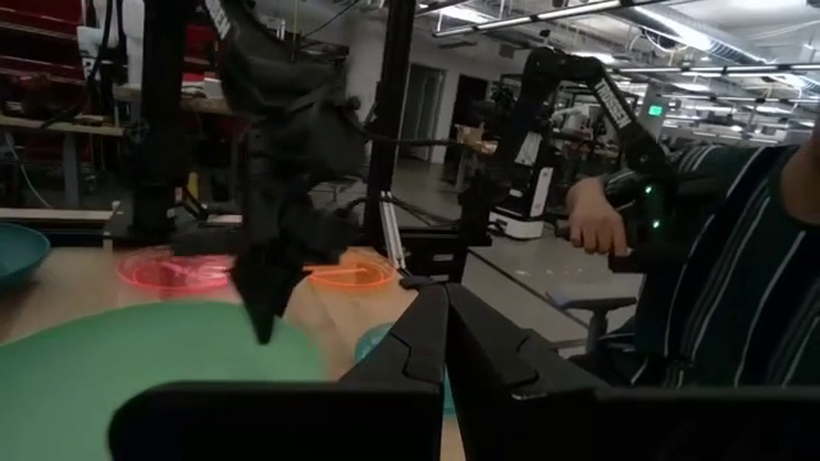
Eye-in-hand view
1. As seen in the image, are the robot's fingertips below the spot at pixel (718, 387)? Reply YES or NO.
NO
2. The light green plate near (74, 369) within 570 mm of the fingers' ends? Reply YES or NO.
YES
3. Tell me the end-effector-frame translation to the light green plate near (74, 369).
left by 285 mm / down by 161 mm / forward by 178 mm
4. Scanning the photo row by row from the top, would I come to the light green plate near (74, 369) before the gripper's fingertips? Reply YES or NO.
NO
